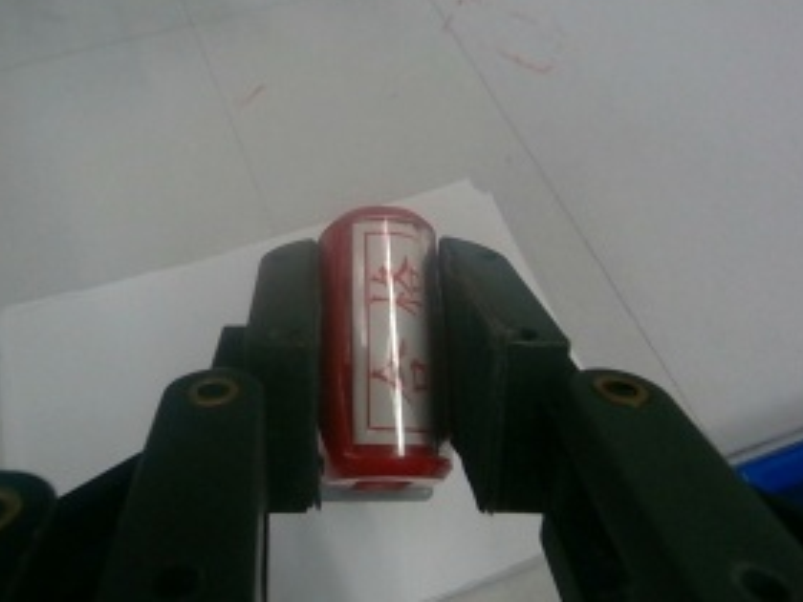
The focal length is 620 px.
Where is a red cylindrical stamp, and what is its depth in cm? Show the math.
Location: (379, 362)
Endpoints: (370, 207), (388, 490)
Span in the image = √((388 − 370)² + (490 − 207)²) = 284 px
Actual span ≈ 4.7 cm
Depth = focal length × actual span / span in the image = 620 × 4.7 / 284 = 10.3 cm
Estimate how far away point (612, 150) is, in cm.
21.3
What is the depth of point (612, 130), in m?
0.217
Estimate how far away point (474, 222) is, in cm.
19.4
